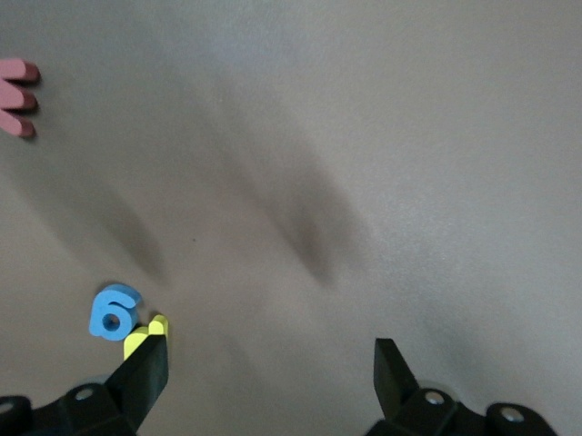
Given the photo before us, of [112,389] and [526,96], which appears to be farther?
[526,96]

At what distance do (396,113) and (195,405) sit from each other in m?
0.209

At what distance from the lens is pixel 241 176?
0.182 metres

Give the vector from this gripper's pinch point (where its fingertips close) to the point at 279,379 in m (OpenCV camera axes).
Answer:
(0.002, 0.034, 0.050)

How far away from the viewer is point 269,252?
0.193m

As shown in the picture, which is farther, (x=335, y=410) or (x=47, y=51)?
(x=335, y=410)

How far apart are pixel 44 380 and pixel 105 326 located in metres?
0.065

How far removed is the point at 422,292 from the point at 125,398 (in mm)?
154

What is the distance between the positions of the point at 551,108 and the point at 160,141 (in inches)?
7.67

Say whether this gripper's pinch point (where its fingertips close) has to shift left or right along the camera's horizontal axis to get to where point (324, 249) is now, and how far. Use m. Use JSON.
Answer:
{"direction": "right", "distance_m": 0.027}

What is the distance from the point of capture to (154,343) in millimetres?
142

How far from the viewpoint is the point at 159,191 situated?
0.606ft

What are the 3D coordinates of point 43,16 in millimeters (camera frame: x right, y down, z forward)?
(-117, -96, 163)

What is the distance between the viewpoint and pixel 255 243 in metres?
0.192

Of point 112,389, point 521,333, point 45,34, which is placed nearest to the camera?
point 112,389

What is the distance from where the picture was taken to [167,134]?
0.177 metres

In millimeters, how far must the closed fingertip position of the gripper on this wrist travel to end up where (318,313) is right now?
47

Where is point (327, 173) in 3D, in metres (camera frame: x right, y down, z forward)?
(0.017, -0.025, 0.181)

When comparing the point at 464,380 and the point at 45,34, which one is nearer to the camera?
the point at 45,34

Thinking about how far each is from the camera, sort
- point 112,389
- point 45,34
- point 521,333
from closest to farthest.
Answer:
point 112,389
point 45,34
point 521,333

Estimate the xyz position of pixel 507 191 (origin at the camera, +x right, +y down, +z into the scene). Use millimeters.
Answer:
(112, -16, 183)

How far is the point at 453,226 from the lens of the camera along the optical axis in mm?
188

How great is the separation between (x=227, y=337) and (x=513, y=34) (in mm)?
215

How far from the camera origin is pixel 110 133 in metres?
0.177

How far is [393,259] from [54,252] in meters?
0.188

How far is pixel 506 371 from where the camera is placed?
0.695 feet

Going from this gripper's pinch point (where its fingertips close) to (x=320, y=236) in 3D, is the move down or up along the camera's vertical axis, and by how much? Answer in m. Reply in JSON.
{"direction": "up", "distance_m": 0.054}
